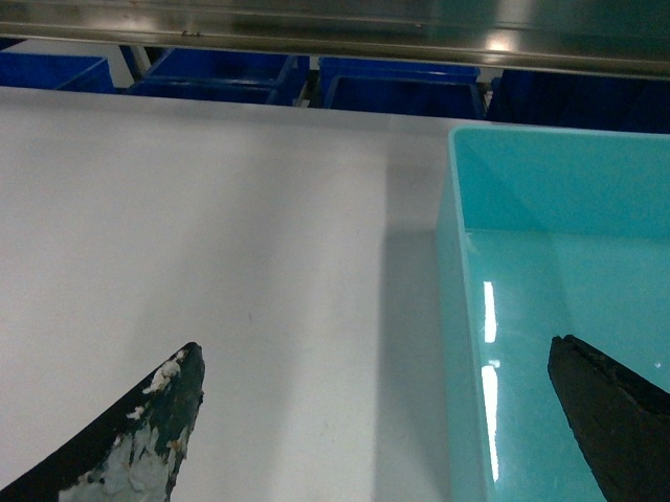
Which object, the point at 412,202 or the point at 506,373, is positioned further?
the point at 412,202

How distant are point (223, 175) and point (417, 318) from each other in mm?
236

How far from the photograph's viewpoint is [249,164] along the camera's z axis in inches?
16.66

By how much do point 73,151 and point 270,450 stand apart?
0.385 m

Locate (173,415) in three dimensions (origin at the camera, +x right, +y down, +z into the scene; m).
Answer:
(-0.033, 0.030, 0.082)

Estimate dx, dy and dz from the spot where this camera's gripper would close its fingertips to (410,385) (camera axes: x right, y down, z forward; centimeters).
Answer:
(3.7, 6.0, 18.0)

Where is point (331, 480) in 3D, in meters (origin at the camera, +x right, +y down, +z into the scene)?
(-0.006, 0.128, 0.245)

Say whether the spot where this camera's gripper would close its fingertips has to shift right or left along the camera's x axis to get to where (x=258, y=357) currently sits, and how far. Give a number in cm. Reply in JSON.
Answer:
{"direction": "left", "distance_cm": 6.7}

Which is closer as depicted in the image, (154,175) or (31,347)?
(31,347)

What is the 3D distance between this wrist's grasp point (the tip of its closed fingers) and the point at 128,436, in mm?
54

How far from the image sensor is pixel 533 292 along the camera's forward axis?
320mm

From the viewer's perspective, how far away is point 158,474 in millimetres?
79

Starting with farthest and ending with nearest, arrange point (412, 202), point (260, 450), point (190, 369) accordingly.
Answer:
point (412, 202)
point (260, 450)
point (190, 369)

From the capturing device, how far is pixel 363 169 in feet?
1.365

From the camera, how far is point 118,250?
35.7 cm

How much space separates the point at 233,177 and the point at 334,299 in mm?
173

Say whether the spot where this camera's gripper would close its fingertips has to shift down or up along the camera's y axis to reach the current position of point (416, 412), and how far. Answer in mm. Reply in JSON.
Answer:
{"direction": "down", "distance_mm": 74}

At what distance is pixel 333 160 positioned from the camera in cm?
42.5

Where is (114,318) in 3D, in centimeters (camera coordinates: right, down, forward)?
(-16.8, 4.3, 31.4)

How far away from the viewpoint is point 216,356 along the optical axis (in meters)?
0.296

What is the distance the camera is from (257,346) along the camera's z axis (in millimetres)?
300

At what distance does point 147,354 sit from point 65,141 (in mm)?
304

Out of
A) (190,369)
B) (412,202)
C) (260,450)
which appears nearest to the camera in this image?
(190,369)

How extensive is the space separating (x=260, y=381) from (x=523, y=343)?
0.601ft

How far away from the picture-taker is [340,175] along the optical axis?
1.347 ft

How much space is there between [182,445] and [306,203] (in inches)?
12.35

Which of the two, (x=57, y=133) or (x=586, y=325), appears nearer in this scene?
(x=586, y=325)
